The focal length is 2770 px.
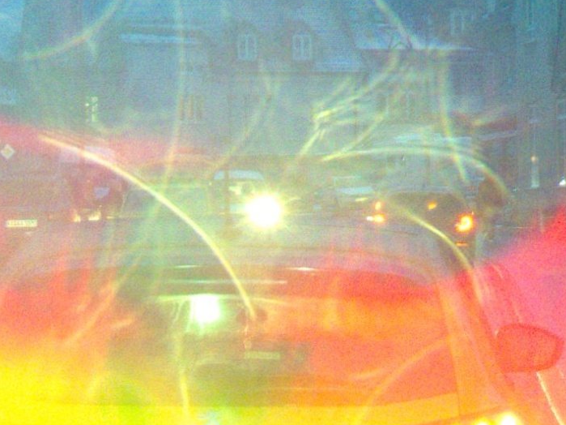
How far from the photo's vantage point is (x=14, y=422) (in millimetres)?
6246

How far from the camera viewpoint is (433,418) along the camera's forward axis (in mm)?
6120

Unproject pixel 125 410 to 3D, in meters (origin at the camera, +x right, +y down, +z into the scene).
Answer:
(-0.35, 0.43, 6.13)

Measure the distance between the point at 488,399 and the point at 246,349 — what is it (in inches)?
22.3

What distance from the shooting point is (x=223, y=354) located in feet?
20.8

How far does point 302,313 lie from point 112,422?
496 millimetres

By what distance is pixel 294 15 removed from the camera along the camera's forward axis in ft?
19.7

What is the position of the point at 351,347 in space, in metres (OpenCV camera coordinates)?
(0.15, 0.30, 6.15)

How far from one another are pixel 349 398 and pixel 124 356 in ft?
1.65

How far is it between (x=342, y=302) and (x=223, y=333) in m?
0.32

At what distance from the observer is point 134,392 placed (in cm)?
616

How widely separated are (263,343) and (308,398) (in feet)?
1.02

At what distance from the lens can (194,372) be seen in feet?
20.3

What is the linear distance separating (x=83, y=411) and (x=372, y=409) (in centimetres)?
64

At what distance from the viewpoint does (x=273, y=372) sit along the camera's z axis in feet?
20.0

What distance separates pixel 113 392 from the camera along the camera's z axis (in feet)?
20.2

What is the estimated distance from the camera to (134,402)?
610 centimetres

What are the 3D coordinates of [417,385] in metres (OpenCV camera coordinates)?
(0.29, 0.38, 6.08)
